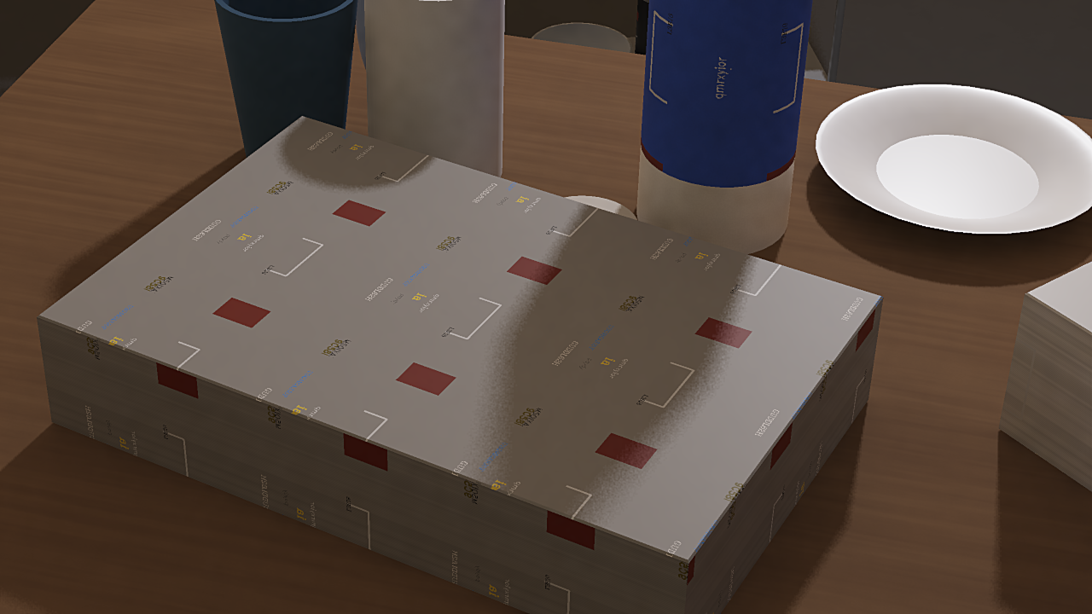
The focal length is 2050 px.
Which is at less depth: the plate located at (959, 159) or the box located at (468, 373)? -> box
How far away from the viewer does the surface at (868, 568) sit (cm)? Digits only. -> 82.0
how far away is the surface at (589, 612) from the camera in this shot
Give it in cm. Digits only. -> 77.5
Which is nearer in depth, the surface at (18, 98) or the surface at (274, 499)? -> surface at (274, 499)
How far is the surface at (463, 506) from where the picture was taken (cm)? Digits only. -> 77.9
The surface at (422, 384) — depth (cm)? Digits only. -> 81.7
